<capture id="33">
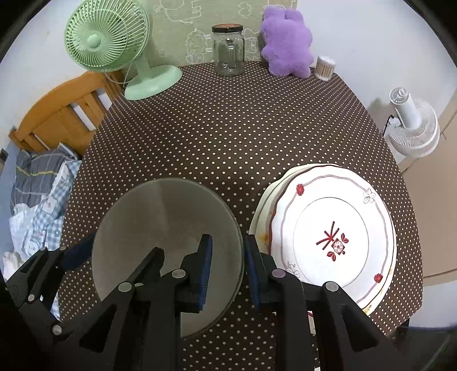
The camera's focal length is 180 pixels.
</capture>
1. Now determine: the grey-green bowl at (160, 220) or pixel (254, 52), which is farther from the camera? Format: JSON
{"estimate": "pixel (254, 52)"}
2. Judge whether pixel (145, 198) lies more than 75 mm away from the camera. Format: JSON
{"estimate": true}
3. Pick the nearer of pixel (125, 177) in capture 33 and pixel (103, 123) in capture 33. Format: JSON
{"estimate": "pixel (125, 177) in capture 33"}
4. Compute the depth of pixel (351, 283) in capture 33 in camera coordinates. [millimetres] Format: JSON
{"estimate_mm": 150}
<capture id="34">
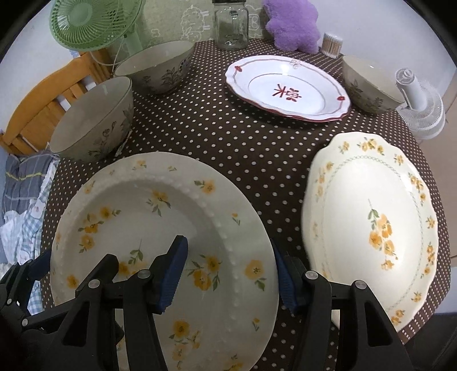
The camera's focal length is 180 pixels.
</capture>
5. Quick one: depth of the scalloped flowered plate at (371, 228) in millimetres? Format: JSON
{"estimate_mm": 129}
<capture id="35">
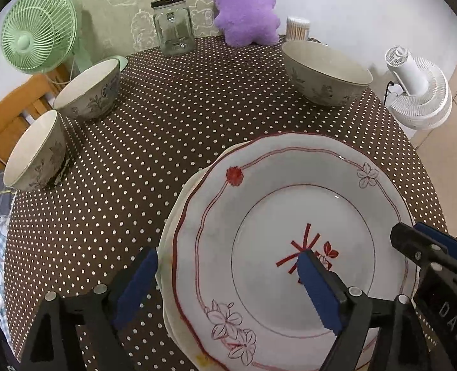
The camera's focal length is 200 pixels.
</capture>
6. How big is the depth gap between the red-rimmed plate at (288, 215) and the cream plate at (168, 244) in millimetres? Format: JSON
{"estimate_mm": 29}
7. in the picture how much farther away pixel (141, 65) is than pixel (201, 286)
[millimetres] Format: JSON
{"estimate_mm": 243}
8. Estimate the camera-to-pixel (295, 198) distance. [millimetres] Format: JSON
{"estimate_mm": 138}
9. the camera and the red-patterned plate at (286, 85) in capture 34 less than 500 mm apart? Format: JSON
{"estimate": true}
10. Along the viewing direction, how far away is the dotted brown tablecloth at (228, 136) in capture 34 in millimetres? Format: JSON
{"estimate_mm": 189}
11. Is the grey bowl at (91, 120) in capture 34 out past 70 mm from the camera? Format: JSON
{"estimate": true}
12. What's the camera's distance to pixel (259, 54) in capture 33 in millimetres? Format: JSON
{"estimate_mm": 404}
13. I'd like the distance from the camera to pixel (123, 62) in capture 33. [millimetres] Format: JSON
{"estimate_mm": 247}
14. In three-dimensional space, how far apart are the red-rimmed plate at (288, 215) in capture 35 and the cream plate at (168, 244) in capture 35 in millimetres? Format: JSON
{"estimate_mm": 84}
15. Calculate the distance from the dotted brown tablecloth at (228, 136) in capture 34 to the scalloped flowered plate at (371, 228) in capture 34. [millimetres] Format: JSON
{"estimate_mm": 181}
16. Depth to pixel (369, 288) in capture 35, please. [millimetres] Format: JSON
{"estimate_mm": 102}
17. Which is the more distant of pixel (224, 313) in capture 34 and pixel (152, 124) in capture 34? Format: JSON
{"estimate": "pixel (152, 124) in capture 34"}
